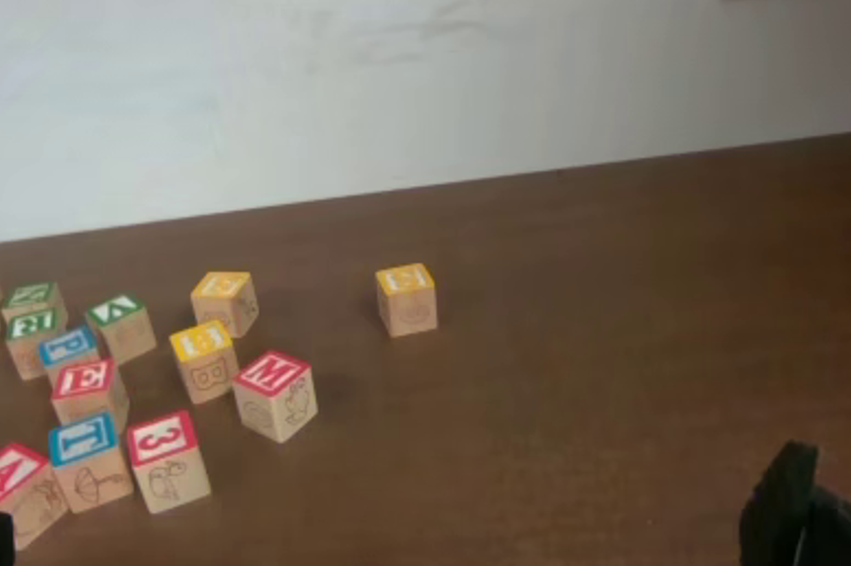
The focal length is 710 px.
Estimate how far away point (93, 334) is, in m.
0.417
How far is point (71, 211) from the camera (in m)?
0.628
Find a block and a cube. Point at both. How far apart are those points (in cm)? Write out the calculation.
Block: at (163, 448), depth ≈ 32.8 cm
Cube: at (91, 468), depth ≈ 32.8 cm
Difference in the image plane ≈ 3.5 cm
Depth difference = 32.8 − 32.8 = 0.0 cm
Total distance = √(difference in the image plane² + depth difference²) = √(3.5² + 0.0²) = 3.5 cm
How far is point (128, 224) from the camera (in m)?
0.636
